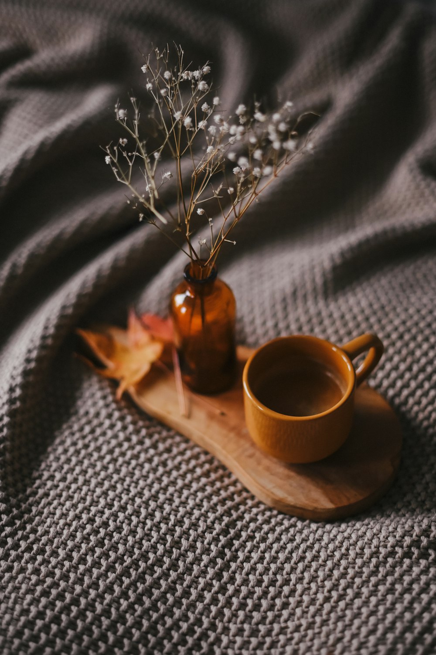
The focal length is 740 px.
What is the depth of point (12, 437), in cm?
58.1
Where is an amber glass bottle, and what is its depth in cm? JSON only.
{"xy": [205, 330], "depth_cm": 57.1}
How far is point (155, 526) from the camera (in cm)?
54.7
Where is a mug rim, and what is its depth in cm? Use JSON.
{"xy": [288, 415], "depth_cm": 52.9}
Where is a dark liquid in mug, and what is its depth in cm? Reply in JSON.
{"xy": [299, 388], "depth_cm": 55.8}
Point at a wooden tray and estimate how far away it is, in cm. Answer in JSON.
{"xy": [277, 476], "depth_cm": 55.2}
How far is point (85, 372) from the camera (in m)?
0.649
